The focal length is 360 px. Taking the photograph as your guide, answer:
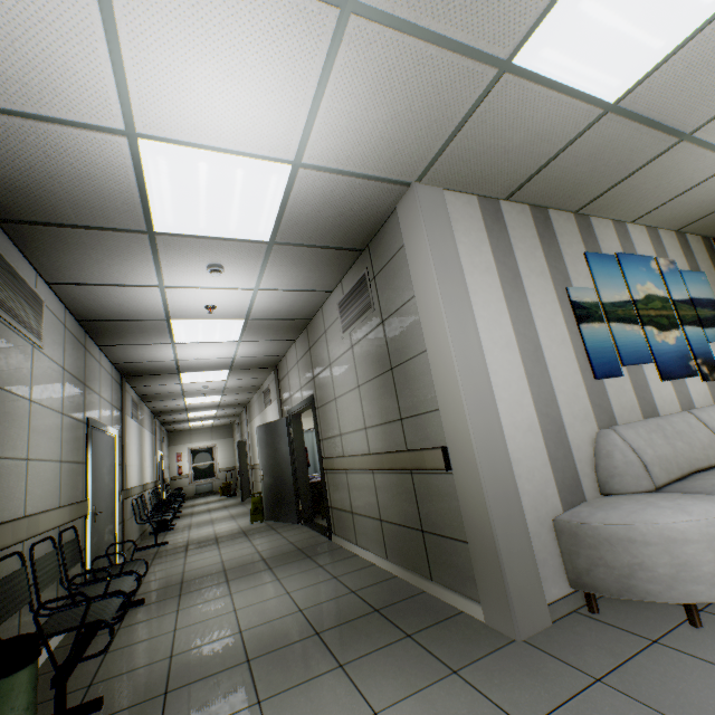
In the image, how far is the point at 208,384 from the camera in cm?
886

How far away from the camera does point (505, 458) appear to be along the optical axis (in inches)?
99.1

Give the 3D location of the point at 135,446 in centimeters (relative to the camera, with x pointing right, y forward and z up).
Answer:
(-501, 808, -201)

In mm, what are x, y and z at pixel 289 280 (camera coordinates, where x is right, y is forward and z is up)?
(-801, 4238, 907)

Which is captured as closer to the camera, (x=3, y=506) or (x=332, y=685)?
(x=332, y=685)

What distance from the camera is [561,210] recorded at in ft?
12.2

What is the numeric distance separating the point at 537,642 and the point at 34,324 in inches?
177

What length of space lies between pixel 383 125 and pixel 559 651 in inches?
132

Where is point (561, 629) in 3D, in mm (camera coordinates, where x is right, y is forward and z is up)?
(1271, 2229, -1696)

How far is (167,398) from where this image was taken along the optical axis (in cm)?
962

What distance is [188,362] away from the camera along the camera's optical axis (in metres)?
6.76

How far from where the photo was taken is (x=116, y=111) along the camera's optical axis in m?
1.97

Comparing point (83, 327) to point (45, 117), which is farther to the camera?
point (83, 327)

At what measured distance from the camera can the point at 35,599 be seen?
2908 millimetres

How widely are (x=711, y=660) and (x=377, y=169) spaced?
137 inches

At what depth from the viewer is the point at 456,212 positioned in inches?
121

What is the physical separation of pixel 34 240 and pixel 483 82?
3.50m

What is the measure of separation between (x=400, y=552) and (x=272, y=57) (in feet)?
12.8

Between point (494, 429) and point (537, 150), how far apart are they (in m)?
2.19

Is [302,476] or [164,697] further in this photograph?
[302,476]

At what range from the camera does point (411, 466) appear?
10.3 ft

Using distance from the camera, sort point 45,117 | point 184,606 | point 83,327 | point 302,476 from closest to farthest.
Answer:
point 45,117 < point 184,606 < point 83,327 < point 302,476

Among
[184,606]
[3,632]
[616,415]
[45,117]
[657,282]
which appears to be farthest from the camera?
[657,282]
